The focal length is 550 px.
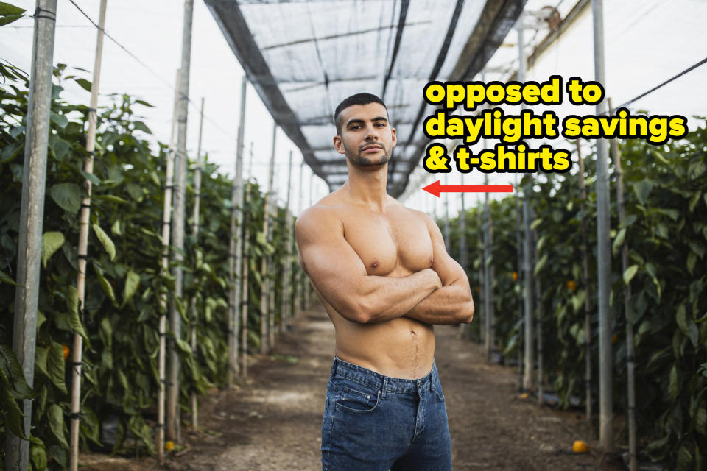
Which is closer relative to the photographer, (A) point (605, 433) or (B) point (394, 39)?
(A) point (605, 433)

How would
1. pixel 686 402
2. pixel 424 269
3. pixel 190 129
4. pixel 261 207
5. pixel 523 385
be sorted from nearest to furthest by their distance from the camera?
pixel 424 269, pixel 686 402, pixel 190 129, pixel 523 385, pixel 261 207

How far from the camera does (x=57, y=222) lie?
2.41m

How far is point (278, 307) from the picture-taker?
9.90 m

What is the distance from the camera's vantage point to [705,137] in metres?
2.90

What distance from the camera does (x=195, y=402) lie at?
164 inches

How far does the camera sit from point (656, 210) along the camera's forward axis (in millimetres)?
2992

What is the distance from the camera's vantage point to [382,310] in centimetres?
162

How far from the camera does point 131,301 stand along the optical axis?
3107 mm

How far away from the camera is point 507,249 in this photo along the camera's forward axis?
744 centimetres

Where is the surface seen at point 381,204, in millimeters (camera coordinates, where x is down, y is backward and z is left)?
(-106, -1873, -93)

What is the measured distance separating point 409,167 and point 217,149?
229 inches

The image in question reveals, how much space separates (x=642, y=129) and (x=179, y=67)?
309 cm

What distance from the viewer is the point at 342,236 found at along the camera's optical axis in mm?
1708

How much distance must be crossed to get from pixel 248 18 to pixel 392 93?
7.50 ft

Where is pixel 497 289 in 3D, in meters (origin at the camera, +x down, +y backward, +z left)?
(0.80, -8.14, -2.12)

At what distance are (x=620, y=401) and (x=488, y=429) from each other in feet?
3.74

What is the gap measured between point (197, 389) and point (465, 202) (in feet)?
18.9

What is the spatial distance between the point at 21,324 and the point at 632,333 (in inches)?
125

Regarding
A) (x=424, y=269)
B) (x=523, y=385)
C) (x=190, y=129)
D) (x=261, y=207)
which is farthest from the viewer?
(x=261, y=207)

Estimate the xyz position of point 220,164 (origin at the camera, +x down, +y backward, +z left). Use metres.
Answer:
(-0.69, -5.39, 1.29)

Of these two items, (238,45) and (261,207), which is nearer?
(238,45)

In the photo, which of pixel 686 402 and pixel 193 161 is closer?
pixel 686 402
